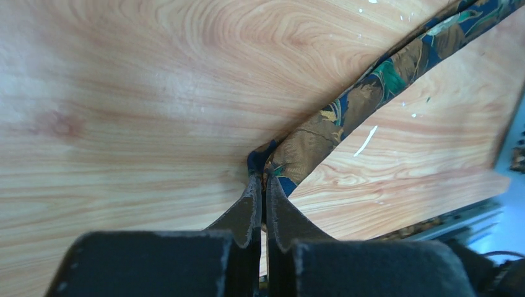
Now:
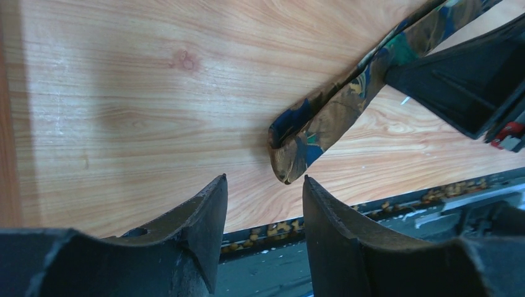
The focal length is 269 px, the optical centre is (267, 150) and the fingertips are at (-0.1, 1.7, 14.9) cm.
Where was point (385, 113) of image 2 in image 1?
[335, 167]
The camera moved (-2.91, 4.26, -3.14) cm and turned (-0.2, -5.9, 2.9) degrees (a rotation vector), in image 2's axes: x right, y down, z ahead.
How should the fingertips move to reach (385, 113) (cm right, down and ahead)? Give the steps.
Match in image 1: (335, 167)
Lens distortion: small
With the camera's turn undone = (335, 167) rotated by (0.2, 5.9, -2.9) degrees = (366, 162)
Disparity in y = 162 − 113 = 49 px
Pixels from centre = 162 − 150 = 12 px
Depth = (focal length × move down − pixels from centre × move ahead) ÷ disparity = (269 × 4.26 − 12 × (-3.14)) ÷ 49 = (1145.94 − (-37.68)) ÷ 49 = 1183.62 ÷ 49 = 24.2 cm
Right of the camera ≈ 10.8 cm
Down from the camera ≈ -3.4 cm
From the fingertips = (right, down, depth) − fingertips = (10.8, -3.4, 24.2) − (-0.1, 1.7, 14.9) = (10.9, -5.1, 9.3) cm
Between the fingers? no
